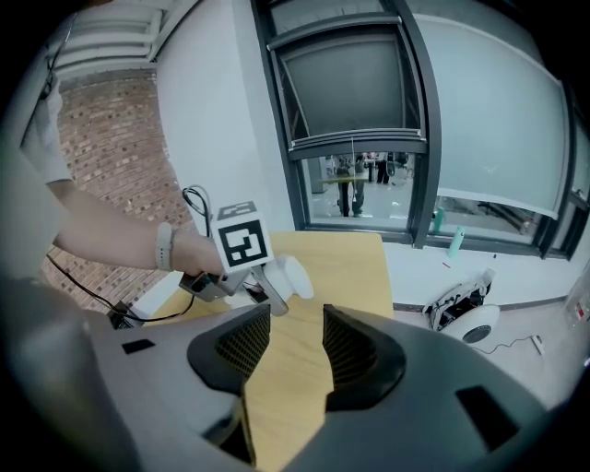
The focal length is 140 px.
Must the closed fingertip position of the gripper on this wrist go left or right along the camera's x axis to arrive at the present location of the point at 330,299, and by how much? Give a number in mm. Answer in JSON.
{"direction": "right", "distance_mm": 82}

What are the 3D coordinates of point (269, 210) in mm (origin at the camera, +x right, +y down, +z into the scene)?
(-160, -161, 837)

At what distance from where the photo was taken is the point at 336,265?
36.6cm

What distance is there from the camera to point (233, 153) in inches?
28.47

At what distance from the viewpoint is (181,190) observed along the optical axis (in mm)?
1217

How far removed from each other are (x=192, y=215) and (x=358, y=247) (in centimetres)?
170.2

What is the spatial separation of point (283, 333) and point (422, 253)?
1.074 m

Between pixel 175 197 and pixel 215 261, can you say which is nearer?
pixel 215 261

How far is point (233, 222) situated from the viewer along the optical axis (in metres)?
0.149

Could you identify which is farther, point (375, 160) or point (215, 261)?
point (375, 160)

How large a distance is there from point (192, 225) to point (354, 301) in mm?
1773

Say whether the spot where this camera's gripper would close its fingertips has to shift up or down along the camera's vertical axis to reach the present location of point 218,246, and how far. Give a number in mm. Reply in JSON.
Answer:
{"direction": "up", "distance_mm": 42}

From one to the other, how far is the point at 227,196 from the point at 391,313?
108.8cm

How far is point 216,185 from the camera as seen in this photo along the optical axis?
926 mm

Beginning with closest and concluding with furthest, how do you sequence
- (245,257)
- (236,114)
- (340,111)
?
(245,257) → (236,114) → (340,111)

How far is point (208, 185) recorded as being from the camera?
0.962 meters

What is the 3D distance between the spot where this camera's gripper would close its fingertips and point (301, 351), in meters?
0.166

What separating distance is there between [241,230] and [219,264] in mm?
59

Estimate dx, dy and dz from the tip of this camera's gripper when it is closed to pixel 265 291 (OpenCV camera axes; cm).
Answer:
(-3.7, 2.8, 8.8)

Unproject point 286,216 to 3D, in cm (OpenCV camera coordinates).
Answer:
(-6.9, -15.2, 101.0)

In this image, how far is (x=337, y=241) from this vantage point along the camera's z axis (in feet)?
1.516

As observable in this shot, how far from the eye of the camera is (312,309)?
0.266 m

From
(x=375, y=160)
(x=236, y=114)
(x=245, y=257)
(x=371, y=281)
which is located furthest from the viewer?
(x=375, y=160)

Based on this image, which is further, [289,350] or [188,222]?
[188,222]

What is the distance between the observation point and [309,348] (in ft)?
0.651

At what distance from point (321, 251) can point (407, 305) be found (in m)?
0.827

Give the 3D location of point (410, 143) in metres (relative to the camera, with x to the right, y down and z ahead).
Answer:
(0.628, -0.512, 0.544)
